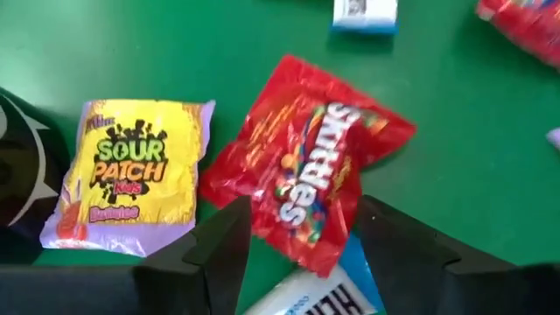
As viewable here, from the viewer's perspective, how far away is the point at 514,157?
119 mm

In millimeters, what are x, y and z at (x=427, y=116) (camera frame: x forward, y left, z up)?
(129, -66, 20)

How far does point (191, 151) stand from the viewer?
0.135 m

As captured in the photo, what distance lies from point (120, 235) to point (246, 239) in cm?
7.1

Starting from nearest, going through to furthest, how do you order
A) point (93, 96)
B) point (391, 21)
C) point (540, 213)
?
point (540, 213), point (391, 21), point (93, 96)

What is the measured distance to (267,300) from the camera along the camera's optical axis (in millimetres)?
118

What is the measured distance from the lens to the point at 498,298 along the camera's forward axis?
0.046 m

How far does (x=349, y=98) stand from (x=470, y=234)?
0.075 metres

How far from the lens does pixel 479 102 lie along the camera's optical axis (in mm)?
127

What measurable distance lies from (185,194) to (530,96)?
161mm

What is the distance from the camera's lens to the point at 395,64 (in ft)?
0.451

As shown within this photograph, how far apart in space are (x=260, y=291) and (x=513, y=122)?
0.133 m

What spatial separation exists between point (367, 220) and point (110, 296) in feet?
0.254

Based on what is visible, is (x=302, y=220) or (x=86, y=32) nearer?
(x=302, y=220)

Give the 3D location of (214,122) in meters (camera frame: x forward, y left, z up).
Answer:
(0.146, 0.035, 0.019)

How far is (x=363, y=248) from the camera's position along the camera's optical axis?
3.88 inches

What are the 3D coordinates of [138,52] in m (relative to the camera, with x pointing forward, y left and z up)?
(0.165, 0.084, 0.063)

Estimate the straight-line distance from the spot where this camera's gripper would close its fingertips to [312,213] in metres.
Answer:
0.005

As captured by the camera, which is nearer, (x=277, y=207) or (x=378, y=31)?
(x=277, y=207)

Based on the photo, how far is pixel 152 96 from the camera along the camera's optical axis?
15.6cm

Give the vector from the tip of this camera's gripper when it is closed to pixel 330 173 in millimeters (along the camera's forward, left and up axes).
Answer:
(5, -9, 14)

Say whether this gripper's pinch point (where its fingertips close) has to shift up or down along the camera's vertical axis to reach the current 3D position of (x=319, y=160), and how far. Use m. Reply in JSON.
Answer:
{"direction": "up", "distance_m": 0.019}

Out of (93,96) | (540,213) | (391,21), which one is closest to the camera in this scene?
(540,213)

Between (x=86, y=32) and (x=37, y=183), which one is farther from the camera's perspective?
(x=86, y=32)

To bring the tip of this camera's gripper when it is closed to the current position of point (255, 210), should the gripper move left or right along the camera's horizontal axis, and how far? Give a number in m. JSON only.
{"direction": "left", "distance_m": 0.022}

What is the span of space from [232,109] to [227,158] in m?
0.028

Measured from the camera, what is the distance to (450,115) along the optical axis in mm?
128
